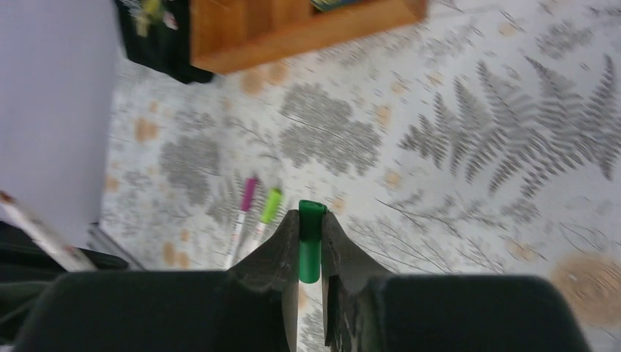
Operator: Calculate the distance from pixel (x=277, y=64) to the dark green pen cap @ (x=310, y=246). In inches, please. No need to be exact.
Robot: The distance of pixel (x=277, y=64) from the dark green pen cap @ (x=310, y=246) is about 11 inches.
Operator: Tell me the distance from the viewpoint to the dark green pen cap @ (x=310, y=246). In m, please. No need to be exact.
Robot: Along the camera's viewing axis, the dark green pen cap @ (x=310, y=246) is 0.15 metres out.
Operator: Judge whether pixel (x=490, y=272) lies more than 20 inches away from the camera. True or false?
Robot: False.
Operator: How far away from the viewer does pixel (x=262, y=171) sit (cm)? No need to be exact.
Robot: Pixel (x=262, y=171) sits 37 centimetres from the camera.
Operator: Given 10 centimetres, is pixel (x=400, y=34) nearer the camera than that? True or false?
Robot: False.
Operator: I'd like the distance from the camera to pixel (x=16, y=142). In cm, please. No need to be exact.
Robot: Along the camera's viewing axis, pixel (x=16, y=142) is 55 centimetres out.
